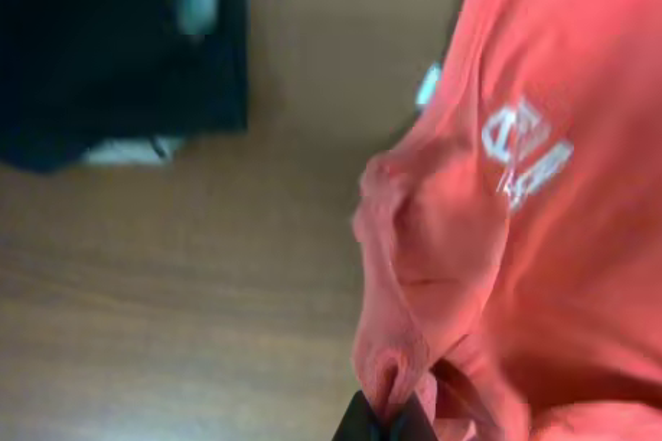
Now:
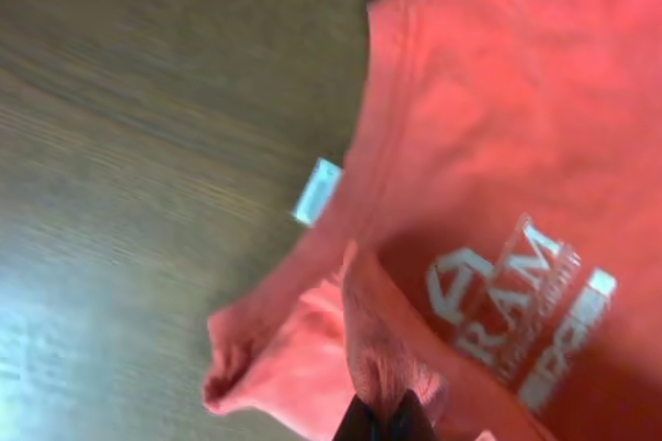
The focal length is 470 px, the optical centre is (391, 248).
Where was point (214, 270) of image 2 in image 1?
[228, 384]
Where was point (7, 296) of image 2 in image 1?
[107, 433]
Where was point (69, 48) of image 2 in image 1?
[127, 271]
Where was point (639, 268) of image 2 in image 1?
[515, 307]
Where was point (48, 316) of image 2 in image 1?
out of view
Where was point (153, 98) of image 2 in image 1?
[176, 286]
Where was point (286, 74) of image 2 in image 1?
[248, 249]
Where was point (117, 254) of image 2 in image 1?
[168, 388]
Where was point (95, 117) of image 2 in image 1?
[145, 306]
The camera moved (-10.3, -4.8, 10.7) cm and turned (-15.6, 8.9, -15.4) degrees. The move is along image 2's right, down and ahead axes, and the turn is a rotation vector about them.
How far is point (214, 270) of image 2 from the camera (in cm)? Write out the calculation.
Same point in image 1: (228, 384)
Lens distortion: small
Without the rotation = (228, 384) rotated by (15.6, -8.9, 15.4) degrees = (132, 199)
Parallax in x = 132 - 214 = -82 px
Pixels from centre = 132 - 391 = -259 px
Depth = (focal length × move right - pixels from centre × move ahead) / parallax = (470 × (-10.3) - (-259) × 10.7) / (-82) = (-4841 - (-2771.3)) / (-82) = -2069.7 / (-82) = 25.2 cm
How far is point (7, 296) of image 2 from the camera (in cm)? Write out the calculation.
Same point in image 1: (107, 433)
Lens distortion: small
Without the rotation = (107, 433) rotated by (15.6, -8.9, 15.4) degrees = (-12, 215)
Parallax in y = 215 - 296 = -81 px
Pixels from centre = 215 - 248 = -33 px
Depth = (focal length × move down - pixels from centre × move ahead) / parallax = (470 × (-4.8) - (-33) × 10.7) / (-81) = (-2256 - (-353.1)) / (-81) = -1902.9 / (-81) = 23.5 cm
